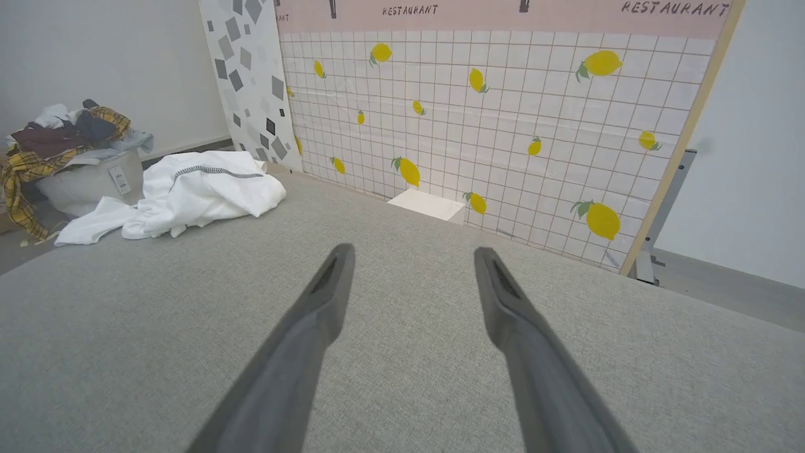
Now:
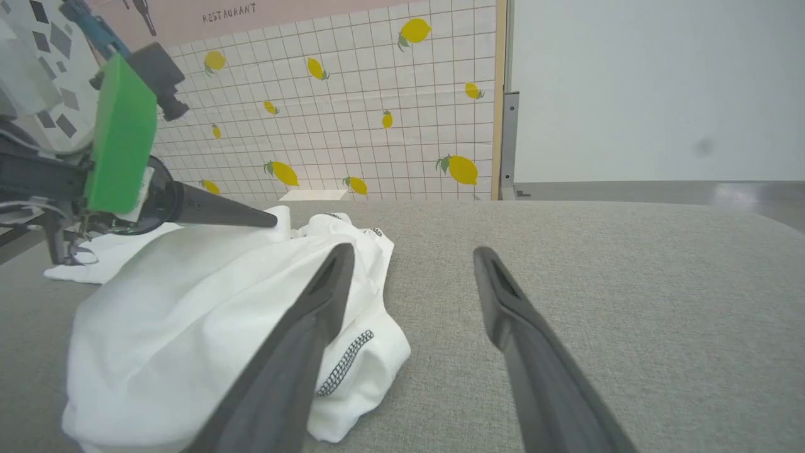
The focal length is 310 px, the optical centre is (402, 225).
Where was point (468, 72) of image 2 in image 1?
[650, 120]
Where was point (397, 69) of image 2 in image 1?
[566, 99]
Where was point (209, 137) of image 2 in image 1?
[352, 120]
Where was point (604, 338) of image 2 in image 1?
out of view
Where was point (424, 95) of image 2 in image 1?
[586, 132]
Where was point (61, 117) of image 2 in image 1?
[234, 72]
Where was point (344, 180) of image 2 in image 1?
[466, 194]
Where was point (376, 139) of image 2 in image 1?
[514, 164]
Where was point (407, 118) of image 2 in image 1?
[557, 151]
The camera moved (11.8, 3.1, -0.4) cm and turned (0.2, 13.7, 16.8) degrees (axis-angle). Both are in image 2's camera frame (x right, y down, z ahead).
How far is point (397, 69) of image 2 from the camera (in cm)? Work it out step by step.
In image 1: (566, 99)
Lens distortion: small
Without the rotation = (566, 99) rotated by (-0.2, -13.7, -16.8) degrees = (443, 81)
Parallax in x = 443 - 397 = 46 px
Pixels from centre = 443 - 402 = 41 px
Depth = (focal length · move right - pixels from centre · move ahead) / parallax = (310 · 11.8 - 41 · (-0.4)) / 46 = (3658 - (-16.4)) / 46 = 3674.4 / 46 = 79.9 cm
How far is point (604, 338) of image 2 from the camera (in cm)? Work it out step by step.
In image 1: out of view, so can't triangulate
Depth ≈ 20.4 cm
